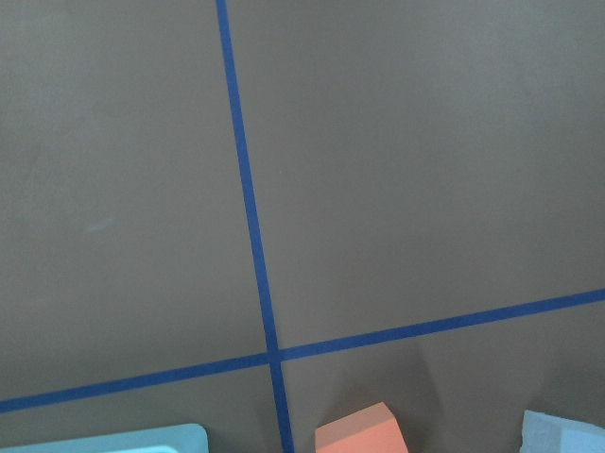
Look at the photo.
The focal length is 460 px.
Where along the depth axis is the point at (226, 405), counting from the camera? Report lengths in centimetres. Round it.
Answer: Maybe 38 cm.
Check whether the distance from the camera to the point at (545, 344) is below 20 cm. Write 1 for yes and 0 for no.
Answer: 0
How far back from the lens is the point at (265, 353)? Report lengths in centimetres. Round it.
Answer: The point at (265, 353) sits about 39 cm away.
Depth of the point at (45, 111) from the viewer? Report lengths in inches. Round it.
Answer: The point at (45, 111) sits about 17 in away.
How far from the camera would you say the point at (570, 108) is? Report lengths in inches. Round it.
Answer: I'd estimate 17 in.
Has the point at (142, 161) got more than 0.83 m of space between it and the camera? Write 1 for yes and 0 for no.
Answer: 0
